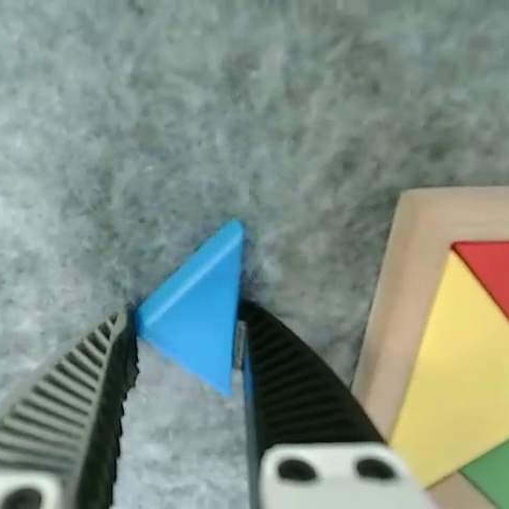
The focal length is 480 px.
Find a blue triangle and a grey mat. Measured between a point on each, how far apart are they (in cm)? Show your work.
Blue triangle: pixel (195, 300), depth ≈ 10.9 cm
Grey mat: pixel (18, 128), depth ≈ 9.6 cm
Difference across the image ≈ 5.0 cm
Depth difference = 10.9 − 9.6 = 1.3 cm
Straight-line distance = √(difference across the image² + depth difference²) = √(5.0² + 1.3²) = 5.2 cm
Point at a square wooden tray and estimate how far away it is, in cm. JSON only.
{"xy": [386, 296], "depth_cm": 11.5}
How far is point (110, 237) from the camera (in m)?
0.11
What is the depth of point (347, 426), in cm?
8.5
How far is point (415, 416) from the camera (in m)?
0.13
